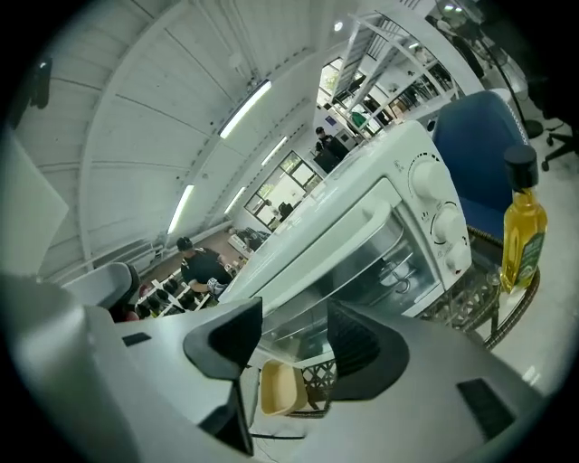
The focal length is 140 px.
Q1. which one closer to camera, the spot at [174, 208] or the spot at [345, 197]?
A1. the spot at [345, 197]

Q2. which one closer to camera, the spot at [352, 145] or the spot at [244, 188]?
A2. the spot at [352, 145]

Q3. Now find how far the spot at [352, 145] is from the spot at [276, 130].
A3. ~8.4 feet

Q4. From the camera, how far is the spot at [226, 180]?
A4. ~12.6 feet

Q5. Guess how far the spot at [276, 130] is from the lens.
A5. ~12.0 feet

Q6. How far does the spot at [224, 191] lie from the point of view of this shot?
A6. ~13.6 feet

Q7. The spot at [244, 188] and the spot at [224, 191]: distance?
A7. ~2.2 feet

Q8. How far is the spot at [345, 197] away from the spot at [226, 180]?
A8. ~14.9 feet

